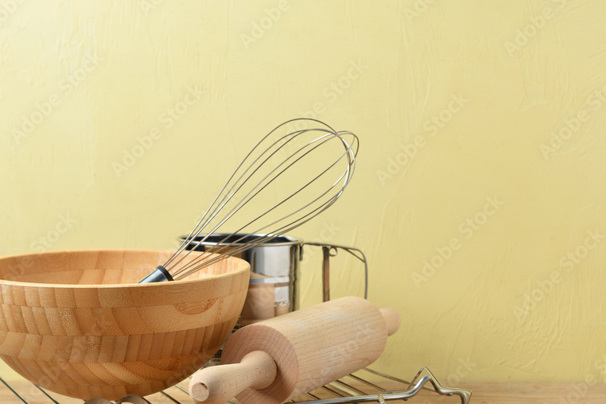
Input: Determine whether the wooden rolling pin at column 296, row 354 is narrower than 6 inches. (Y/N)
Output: Y
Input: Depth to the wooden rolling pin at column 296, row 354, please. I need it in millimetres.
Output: 824 millimetres
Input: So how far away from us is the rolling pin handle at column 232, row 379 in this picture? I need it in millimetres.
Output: 777 millimetres
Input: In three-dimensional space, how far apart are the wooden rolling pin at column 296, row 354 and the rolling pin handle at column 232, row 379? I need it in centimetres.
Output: 6.4 centimetres
